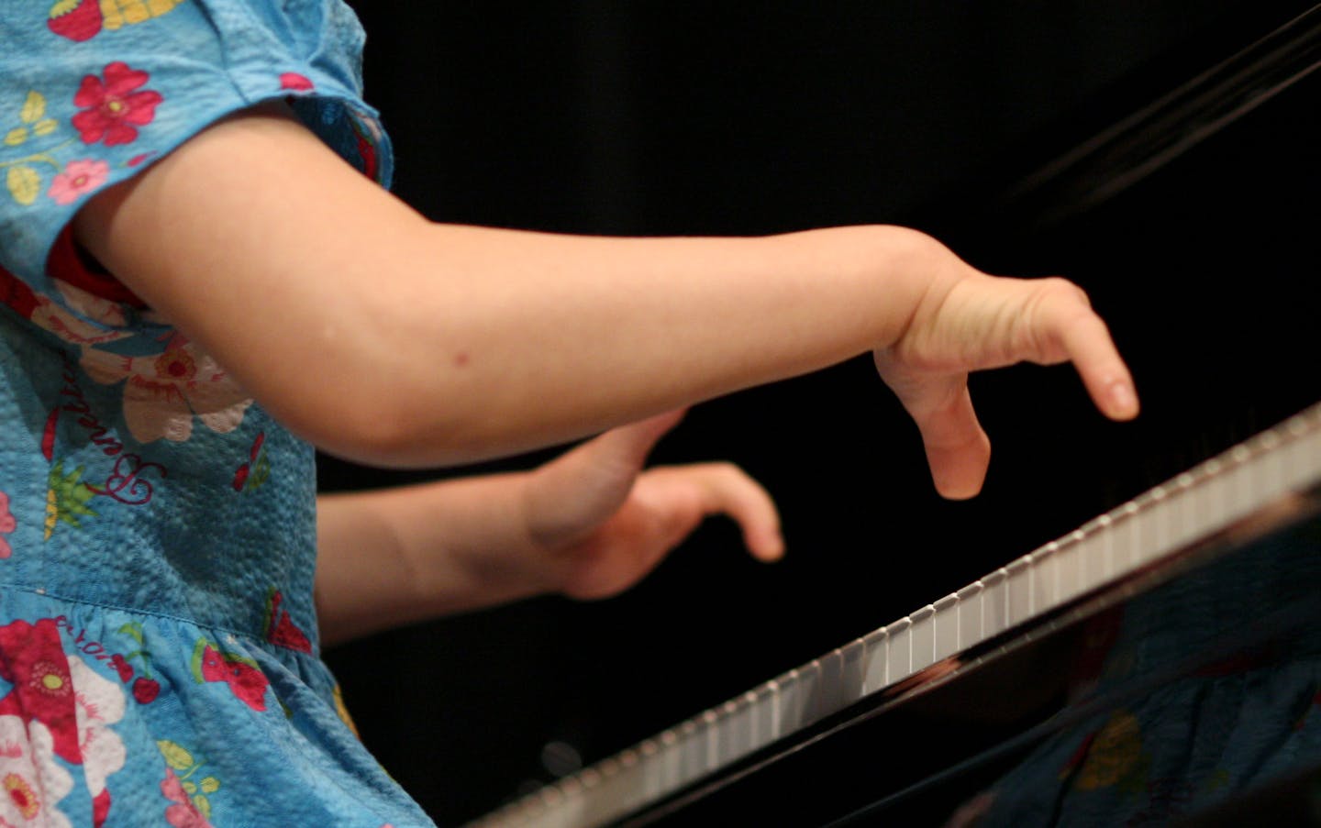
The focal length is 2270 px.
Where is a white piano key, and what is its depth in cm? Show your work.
Location: (1143, 528)
Endpoints: (1135, 567), (1150, 491)
Size in the image = sqrt((1150 - 1135)^2 + (567 - 491)^2) = 77 px
True size ≈ 2.6 cm
Distance from the camera = focal length * true size / size in the image = 2270 * 2.6 / 77 = 76.6 cm
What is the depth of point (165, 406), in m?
0.835
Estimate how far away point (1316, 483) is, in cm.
66.5
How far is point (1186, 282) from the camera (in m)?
1.008
